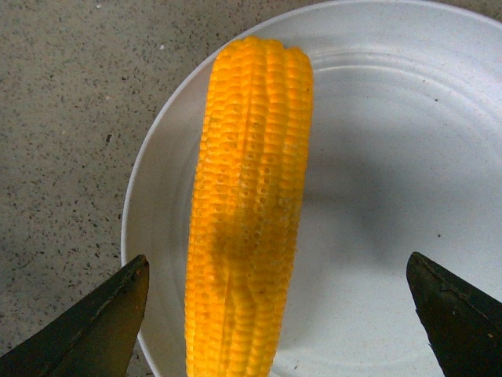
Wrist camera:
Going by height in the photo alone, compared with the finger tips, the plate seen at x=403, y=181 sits higher.
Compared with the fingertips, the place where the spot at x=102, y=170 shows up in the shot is higher.
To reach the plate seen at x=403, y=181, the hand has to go right.
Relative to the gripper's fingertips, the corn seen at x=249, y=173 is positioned 1 cm to the left, 2 cm up and 3 cm forward.
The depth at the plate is 16 cm.
